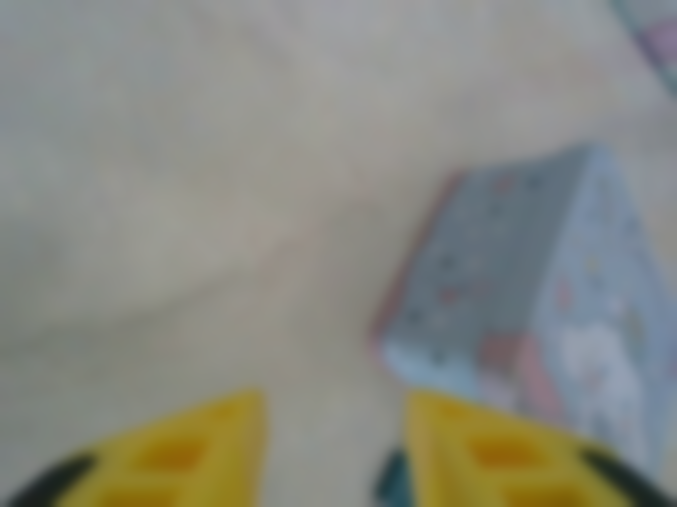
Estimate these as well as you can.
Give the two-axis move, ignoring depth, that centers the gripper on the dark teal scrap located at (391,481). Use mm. right 28 / down 113
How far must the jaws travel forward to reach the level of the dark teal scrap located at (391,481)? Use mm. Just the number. 63
